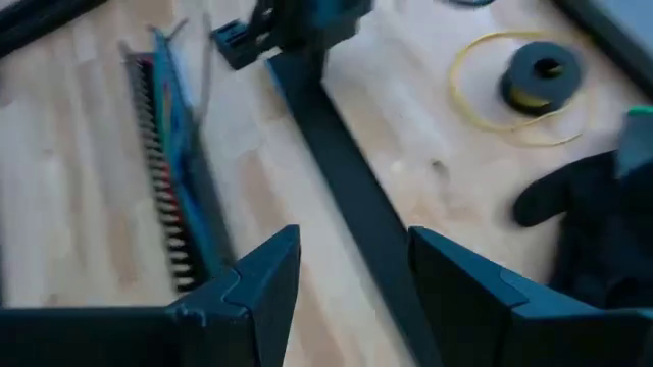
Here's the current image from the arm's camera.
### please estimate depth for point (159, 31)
about 47.7 centimetres

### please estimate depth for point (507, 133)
about 34.0 centimetres

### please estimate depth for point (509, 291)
about 6.4 centimetres

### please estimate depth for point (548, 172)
about 32.1 centimetres

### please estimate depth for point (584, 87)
about 33.9 centimetres

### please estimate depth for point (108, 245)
about 38.8 centimetres

